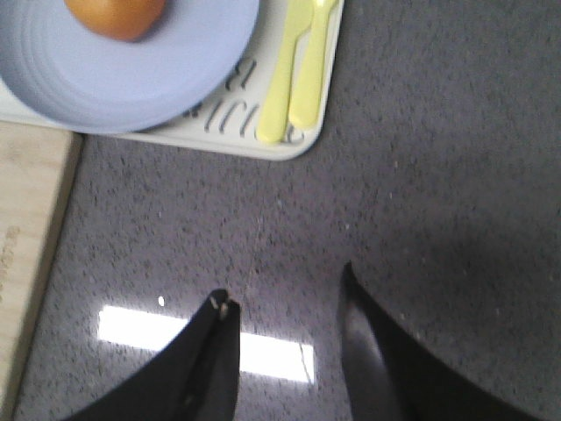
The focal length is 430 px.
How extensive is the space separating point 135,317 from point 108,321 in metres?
0.021

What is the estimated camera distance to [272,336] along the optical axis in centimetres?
31.3

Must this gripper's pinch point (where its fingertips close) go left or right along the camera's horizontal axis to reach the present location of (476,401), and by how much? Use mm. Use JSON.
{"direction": "right", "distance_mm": 26}

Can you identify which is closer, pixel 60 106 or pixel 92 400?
pixel 92 400

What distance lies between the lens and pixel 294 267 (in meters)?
0.320

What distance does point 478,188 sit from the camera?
0.316 meters

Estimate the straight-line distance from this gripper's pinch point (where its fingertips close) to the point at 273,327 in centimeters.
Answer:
20.7

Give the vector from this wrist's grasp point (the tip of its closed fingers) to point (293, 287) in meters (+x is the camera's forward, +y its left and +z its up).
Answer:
(0.201, -0.008, -0.032)

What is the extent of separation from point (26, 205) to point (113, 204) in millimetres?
67

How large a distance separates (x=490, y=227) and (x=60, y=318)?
0.327m

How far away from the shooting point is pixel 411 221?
1.040 feet

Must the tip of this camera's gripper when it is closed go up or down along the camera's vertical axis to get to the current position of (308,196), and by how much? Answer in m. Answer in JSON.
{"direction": "up", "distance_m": 0.035}

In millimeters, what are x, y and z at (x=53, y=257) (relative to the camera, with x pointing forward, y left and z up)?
(341, 176, -45)

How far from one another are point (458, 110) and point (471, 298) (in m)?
0.139

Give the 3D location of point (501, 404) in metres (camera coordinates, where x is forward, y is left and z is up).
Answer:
(0.063, -0.033, -0.030)

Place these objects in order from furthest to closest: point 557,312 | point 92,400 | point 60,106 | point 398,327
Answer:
point 60,106 > point 92,400 > point 557,312 > point 398,327

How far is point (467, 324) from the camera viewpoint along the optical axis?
30.1cm

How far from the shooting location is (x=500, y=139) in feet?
1.051

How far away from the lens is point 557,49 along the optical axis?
0.328 metres

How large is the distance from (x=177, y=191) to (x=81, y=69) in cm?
13.7

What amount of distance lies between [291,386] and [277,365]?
0.055 ft

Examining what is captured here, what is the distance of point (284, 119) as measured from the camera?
334mm

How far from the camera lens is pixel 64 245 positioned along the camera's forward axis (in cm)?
34.2

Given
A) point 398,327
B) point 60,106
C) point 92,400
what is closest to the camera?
point 398,327

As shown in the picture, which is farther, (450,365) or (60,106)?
(60,106)

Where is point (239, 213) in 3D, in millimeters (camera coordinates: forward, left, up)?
(331, 29, -10)

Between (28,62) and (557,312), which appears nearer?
(557,312)
